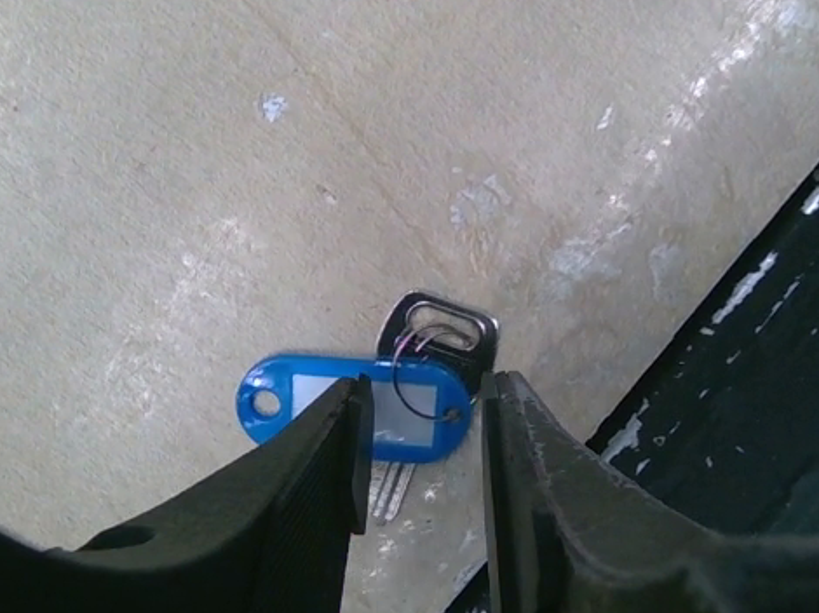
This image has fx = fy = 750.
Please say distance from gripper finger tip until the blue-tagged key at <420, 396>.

~1.1 centimetres

